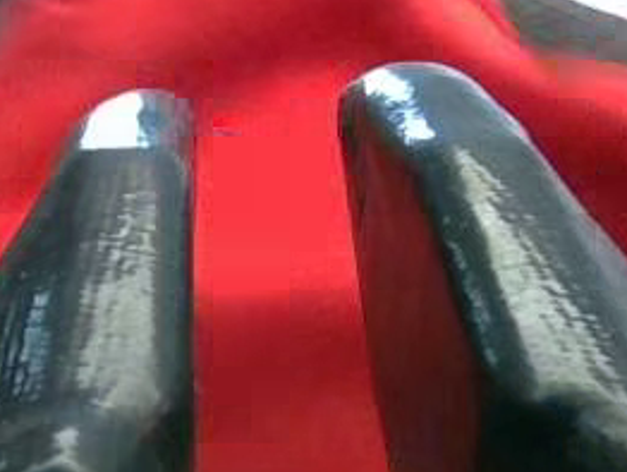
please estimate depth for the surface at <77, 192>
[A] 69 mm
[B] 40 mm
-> A
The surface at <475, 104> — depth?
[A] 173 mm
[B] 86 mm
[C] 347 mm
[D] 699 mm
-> B
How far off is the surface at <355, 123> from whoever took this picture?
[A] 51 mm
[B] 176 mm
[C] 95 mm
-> C
